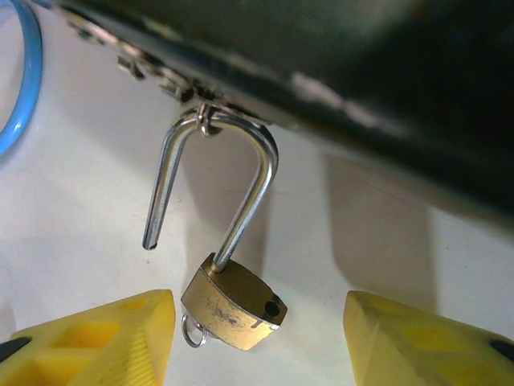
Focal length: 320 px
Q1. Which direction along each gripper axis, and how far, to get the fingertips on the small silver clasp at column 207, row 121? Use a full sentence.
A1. In the end effector's own frame, reaching the small silver clasp at column 207, row 121 takes a move of 10 millimeters to the left, 58 millimeters up and 9 millimeters back.

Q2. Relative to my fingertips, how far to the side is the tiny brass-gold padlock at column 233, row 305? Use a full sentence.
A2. Measured left/right from the fingertips, the tiny brass-gold padlock at column 233, row 305 sits 8 millimeters to the left.

